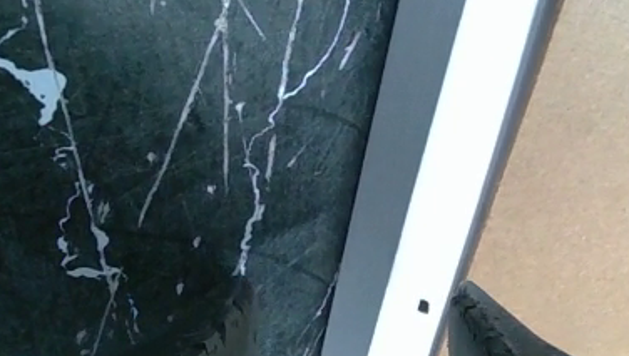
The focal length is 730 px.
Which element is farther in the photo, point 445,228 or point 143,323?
point 445,228

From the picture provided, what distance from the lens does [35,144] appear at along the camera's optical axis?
0.332ft

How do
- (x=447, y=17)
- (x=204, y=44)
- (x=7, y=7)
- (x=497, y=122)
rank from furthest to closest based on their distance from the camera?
(x=497, y=122)
(x=447, y=17)
(x=204, y=44)
(x=7, y=7)

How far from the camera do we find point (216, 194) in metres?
0.131

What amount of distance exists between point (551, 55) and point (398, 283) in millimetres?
62

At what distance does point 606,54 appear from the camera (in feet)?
0.516

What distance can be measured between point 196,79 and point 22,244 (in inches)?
1.40

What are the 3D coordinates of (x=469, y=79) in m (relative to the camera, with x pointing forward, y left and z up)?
(0.141, -0.031, 0.019)

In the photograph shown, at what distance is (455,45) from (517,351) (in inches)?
2.40

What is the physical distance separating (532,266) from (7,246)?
0.451 feet

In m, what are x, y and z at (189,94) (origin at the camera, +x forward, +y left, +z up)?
(0.114, 0.019, 0.013)

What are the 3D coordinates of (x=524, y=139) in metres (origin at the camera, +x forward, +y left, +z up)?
(0.165, -0.049, 0.009)

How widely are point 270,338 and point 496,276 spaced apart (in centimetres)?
6.5

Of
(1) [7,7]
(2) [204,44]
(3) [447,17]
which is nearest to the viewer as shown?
(1) [7,7]

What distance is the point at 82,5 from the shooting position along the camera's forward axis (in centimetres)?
9.5

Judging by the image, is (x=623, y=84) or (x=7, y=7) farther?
(x=623, y=84)

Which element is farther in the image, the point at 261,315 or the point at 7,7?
the point at 261,315

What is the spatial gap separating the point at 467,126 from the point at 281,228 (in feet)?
0.143

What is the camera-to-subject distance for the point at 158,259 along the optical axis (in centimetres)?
12.9

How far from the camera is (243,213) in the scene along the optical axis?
0.453ft

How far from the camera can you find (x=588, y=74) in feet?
0.522

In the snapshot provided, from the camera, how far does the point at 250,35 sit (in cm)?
11.6

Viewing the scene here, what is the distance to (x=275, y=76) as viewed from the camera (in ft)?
0.409
